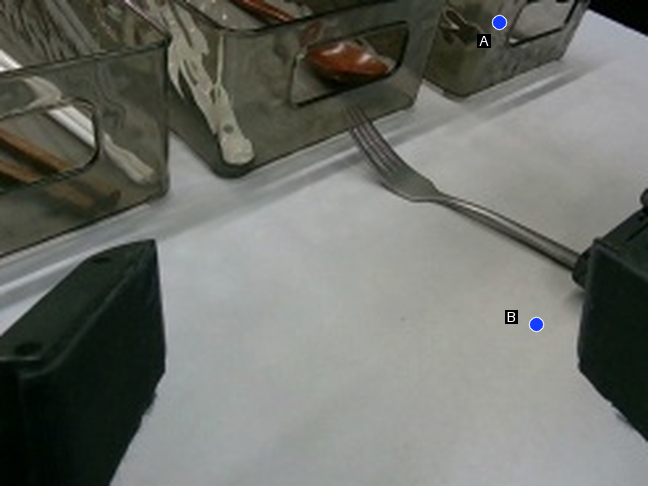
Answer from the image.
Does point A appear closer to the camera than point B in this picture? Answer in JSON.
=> {"result": false}
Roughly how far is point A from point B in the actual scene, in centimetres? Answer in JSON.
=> {"result_cm": 19.8}
